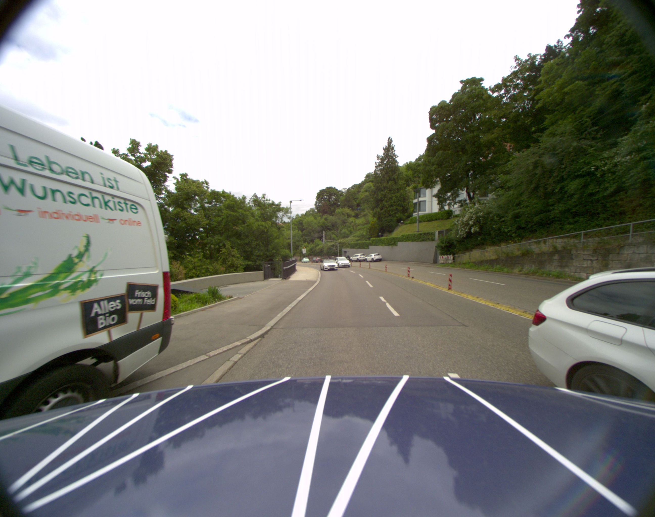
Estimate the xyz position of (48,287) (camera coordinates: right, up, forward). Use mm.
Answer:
(-2049, -191, 1683)

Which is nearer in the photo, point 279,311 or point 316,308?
point 279,311

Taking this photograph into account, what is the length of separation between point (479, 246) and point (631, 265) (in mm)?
13941

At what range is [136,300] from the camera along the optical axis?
237cm

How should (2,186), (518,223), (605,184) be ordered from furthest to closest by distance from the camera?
(518,223)
(605,184)
(2,186)

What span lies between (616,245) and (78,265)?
52.4ft

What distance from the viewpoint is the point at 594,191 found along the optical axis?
11.5 meters

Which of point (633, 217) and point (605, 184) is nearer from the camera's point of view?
point (633, 217)

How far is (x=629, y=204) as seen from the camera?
10556mm

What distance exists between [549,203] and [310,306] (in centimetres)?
1639

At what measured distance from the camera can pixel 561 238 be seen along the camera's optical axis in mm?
13834

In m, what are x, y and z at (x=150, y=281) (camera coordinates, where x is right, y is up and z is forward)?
(-1.99, -0.22, 2.57)

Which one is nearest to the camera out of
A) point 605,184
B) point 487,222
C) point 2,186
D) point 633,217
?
point 2,186

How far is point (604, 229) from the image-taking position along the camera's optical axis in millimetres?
11623

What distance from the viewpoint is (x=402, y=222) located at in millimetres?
60511

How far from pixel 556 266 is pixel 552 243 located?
3.22m

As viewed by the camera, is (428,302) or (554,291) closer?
(554,291)

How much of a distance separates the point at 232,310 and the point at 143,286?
537 cm

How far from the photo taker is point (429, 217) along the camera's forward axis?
145 ft

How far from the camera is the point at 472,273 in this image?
18068 mm

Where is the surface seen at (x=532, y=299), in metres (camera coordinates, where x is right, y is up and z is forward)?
(2.37, -0.44, 2.67)

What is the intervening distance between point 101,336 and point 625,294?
4.44m

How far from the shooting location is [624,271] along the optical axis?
9.23m
